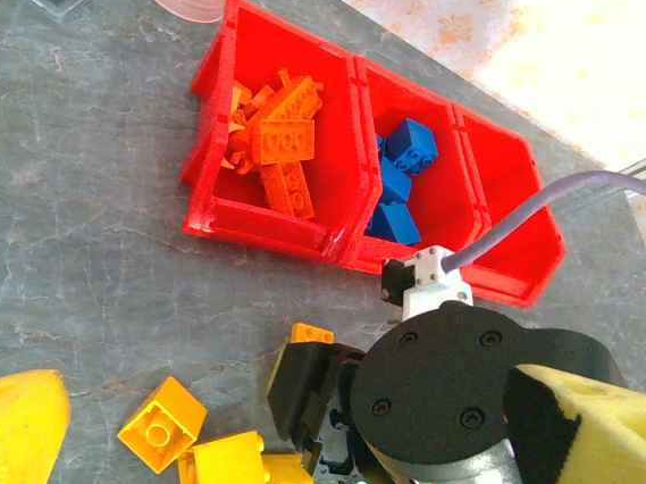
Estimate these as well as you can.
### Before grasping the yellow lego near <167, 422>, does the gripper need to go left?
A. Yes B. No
A

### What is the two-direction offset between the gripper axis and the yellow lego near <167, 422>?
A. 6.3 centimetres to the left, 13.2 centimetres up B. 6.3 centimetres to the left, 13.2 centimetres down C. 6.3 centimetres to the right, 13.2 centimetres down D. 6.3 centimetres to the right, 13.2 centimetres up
B

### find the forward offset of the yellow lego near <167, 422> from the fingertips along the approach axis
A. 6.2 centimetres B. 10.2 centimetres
B

